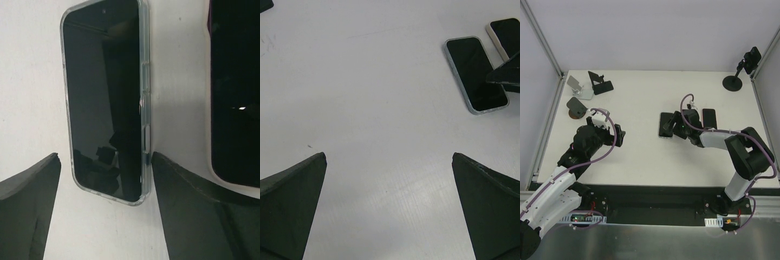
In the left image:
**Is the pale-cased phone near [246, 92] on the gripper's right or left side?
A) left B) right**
B

